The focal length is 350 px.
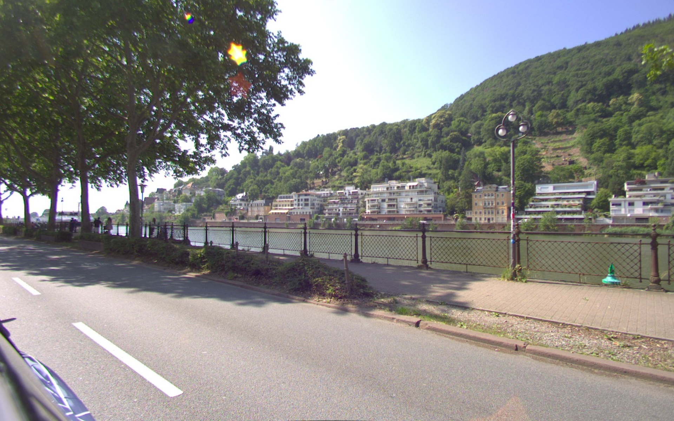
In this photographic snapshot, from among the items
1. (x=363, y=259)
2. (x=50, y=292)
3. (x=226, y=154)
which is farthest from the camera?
(x=226, y=154)

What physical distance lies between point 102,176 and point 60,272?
38578 millimetres

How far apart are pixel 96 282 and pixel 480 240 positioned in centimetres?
978

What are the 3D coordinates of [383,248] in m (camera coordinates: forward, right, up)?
(11.16, 1.66, -1.22)

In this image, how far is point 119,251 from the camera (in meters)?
15.0

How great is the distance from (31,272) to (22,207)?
44680mm

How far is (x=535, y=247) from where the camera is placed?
831cm

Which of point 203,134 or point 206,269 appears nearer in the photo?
point 206,269

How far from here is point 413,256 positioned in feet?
34.1

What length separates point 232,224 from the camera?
1670 cm

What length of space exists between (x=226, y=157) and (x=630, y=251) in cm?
2238

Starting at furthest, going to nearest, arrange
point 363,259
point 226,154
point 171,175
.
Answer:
point 171,175 → point 226,154 → point 363,259

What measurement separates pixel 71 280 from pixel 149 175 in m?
35.4

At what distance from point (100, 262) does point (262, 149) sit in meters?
12.5

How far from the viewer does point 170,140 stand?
29.2 m

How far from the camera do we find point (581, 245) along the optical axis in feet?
25.0

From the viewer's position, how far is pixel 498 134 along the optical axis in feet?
28.0

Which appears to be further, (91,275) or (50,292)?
(91,275)

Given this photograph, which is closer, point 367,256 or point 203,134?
point 367,256

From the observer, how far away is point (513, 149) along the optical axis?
8.17 metres

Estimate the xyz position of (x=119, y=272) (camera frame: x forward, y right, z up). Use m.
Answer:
(10.45, -6.33, -1.84)

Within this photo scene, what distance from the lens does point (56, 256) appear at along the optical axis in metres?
15.2

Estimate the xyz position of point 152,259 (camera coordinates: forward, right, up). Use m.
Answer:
(12.97, -6.66, -1.79)
